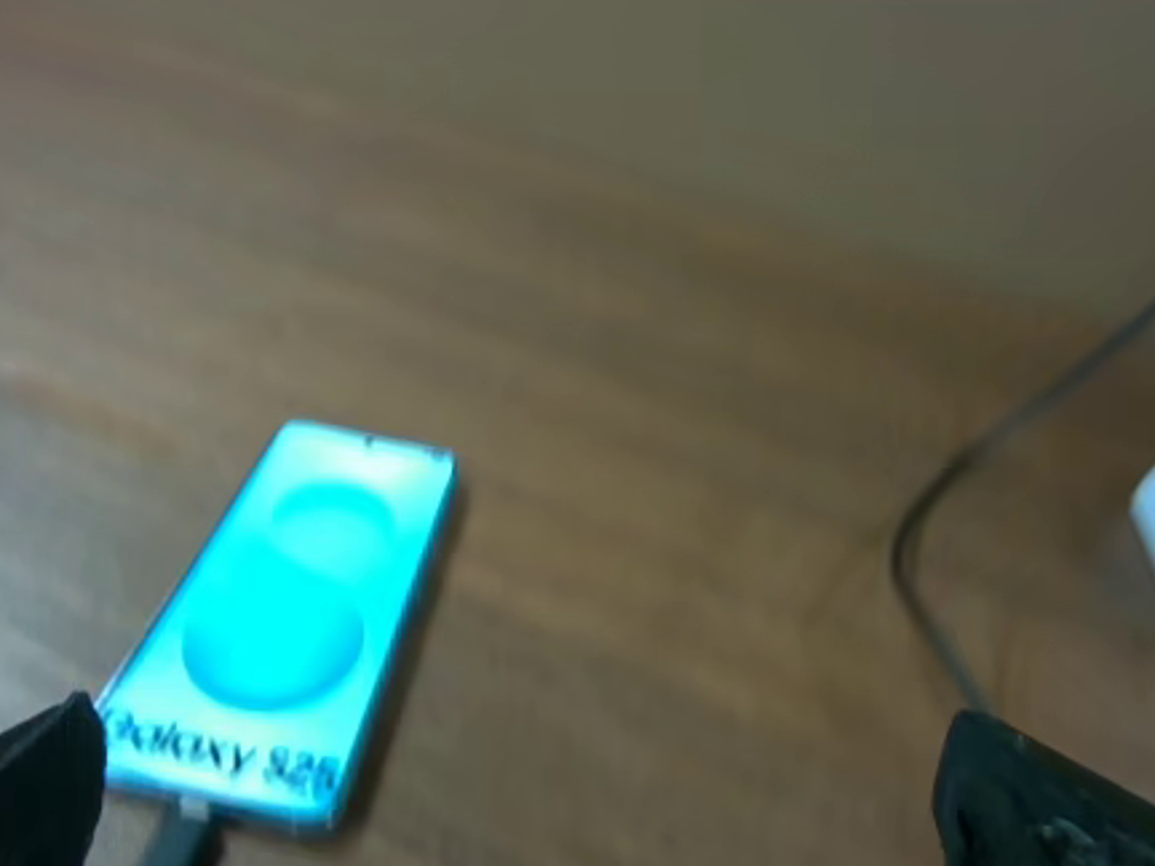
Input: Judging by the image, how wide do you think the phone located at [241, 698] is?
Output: 68 millimetres
